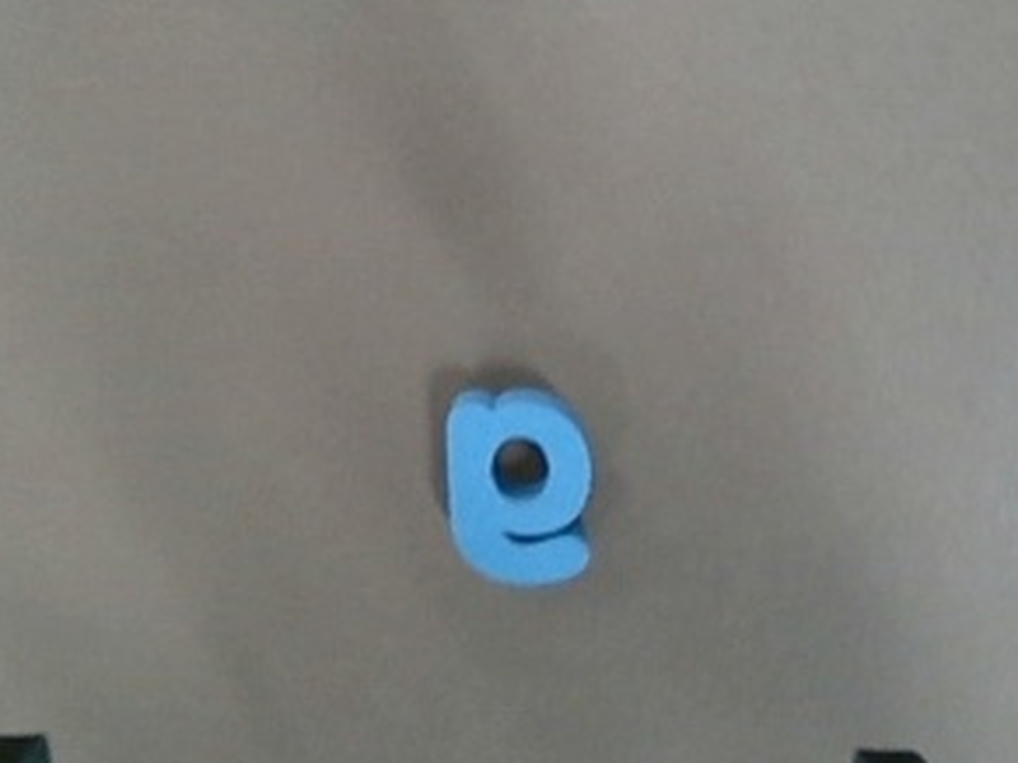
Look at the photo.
Do you know how wide the small blue letter @ column 515, row 526 is in cm? 2.3 cm
Quick one: depth of the small blue letter @ column 515, row 526 in cm? 22.7 cm
If you measured the small blue letter @ column 515, row 526 with a tape, what would you get along its longest side in cm? 3.4 cm
